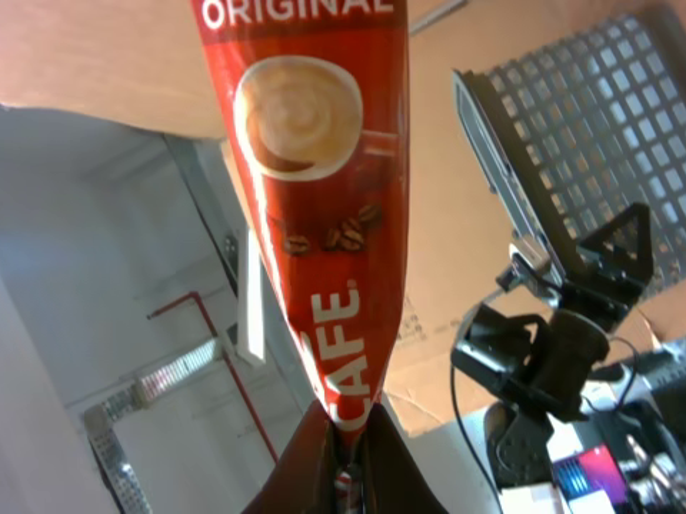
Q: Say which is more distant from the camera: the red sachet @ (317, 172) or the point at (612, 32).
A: point at (612, 32)
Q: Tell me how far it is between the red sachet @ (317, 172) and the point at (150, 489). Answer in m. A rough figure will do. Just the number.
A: 3.39
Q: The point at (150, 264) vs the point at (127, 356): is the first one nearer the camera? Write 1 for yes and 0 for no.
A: 0
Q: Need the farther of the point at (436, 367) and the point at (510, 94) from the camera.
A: point at (436, 367)
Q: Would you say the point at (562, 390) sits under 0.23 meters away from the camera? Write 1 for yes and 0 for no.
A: 0
